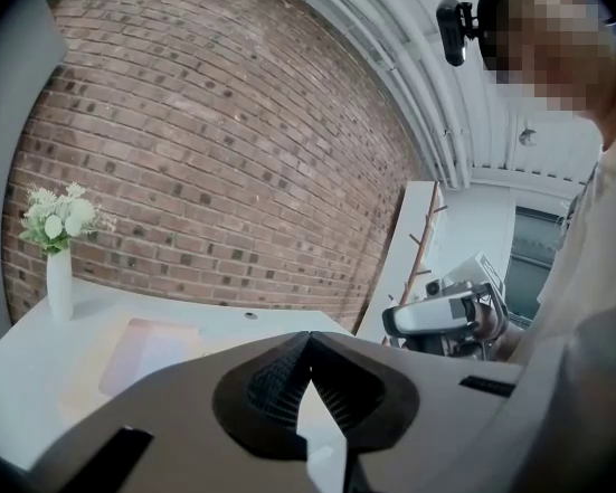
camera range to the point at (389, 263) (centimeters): 130
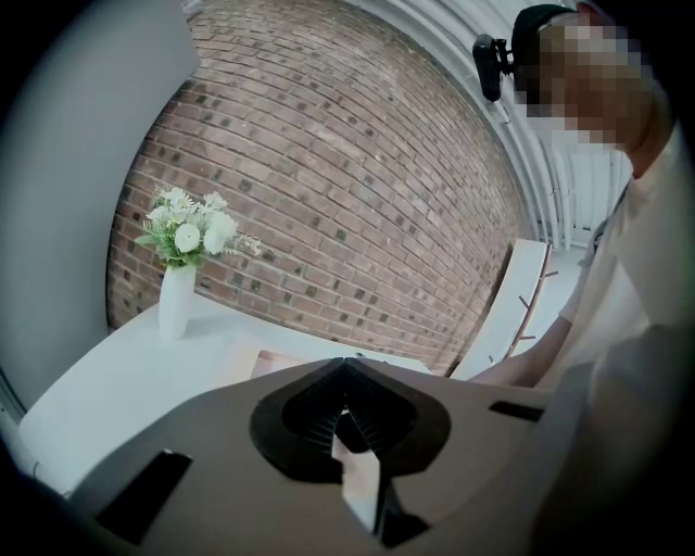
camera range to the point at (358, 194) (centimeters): 57
